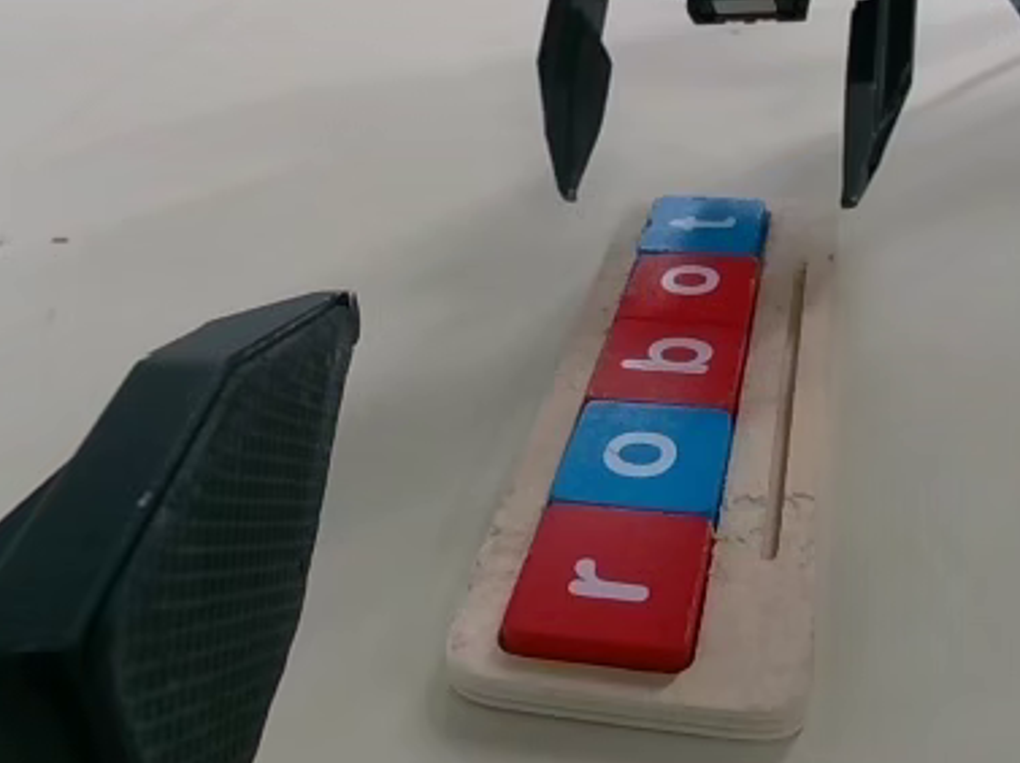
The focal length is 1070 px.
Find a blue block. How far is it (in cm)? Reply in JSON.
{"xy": [631, 458], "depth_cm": 19.4}
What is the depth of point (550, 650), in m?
0.161
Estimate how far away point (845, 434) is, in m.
0.213
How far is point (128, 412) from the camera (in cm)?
7.1
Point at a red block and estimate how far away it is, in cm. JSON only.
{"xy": [615, 580], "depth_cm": 16.9}
